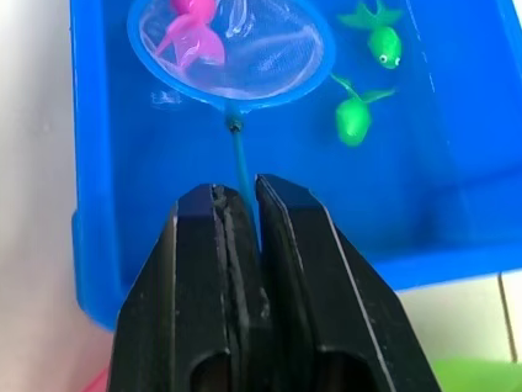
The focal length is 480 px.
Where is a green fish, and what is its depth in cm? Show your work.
Pixel: (383, 38)
Edge pixels: (358, 3), (401, 48)
Size in the image = √((401 - 358)² + (48 - 3)²) = 62 px
Physical size ≈ 3.3 cm
Distance = focal length · physical size / size in the image = 480 · 3.3 / 62 = 25.5 cm
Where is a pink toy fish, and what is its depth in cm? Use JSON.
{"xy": [191, 35], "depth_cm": 17.5}
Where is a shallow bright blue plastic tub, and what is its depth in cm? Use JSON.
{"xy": [453, 191], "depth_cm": 24.1}
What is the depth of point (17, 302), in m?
0.188
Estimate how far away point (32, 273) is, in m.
0.192
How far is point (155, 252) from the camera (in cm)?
6.9
